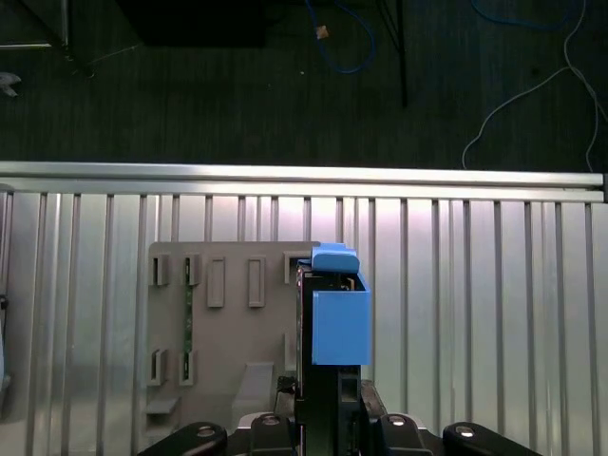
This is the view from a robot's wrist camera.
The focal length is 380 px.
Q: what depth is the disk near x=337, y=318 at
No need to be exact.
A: approx. 0.12 m
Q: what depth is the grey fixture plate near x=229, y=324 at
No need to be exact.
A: approx. 0.43 m
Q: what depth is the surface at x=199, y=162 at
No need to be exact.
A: approx. 1.25 m
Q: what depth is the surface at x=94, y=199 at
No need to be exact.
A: approx. 0.44 m
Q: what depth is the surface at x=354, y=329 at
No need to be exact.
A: approx. 0.12 m
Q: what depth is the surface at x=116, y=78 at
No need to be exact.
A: approx. 1.26 m
